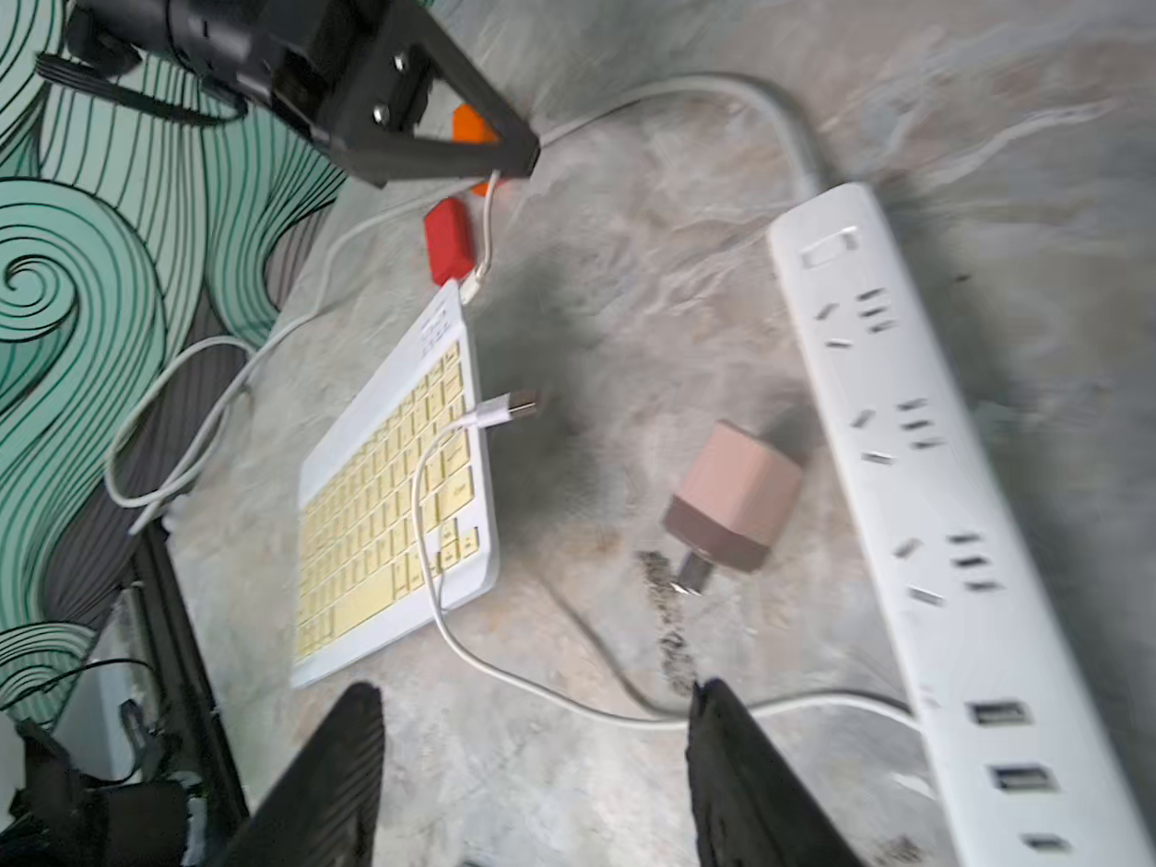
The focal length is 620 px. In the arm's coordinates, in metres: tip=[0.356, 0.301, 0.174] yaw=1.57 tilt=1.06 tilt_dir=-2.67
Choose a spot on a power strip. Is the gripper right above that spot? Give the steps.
Power strip: at (1056, 853)
Where the gripper would land: (836, 690)
Error right in the picture ≈ 0.051 m
Error up in the picture ≈ -0.032 m
Picture right, in the arm's axes = (cos(yaw), sin(yaw)) = (cos(1.57), sin(1.57)) = (0.001, 1.000)
Picture up, in the arm's axes = (-sin(yaw), cos(yaw)) = (-1.000, 0.001)
Move = error right × picture right + error up × picture up = 0.051 × (0.001, 1.000) + (-0.032) × (-1.000, 0.001) = (0.032, 0.051) m
Goal = tip + move = (0.356, 0.301) + (0.032, 0.051) = (0.388, 0.352) m
Distance to move = √(0.032² + 0.051²) = 0.060 m
Lined up (within 0.02 m)? 0.060 ≥ 0.02, so no
